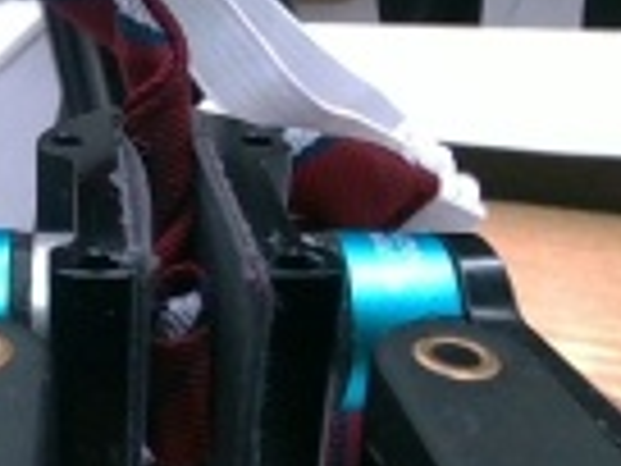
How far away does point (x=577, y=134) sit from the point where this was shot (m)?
0.395 m
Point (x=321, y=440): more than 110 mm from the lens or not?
no
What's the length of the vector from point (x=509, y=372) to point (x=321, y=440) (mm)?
19 mm
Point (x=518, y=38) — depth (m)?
0.455 m
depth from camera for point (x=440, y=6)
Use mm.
1296 mm
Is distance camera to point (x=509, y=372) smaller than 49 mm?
no
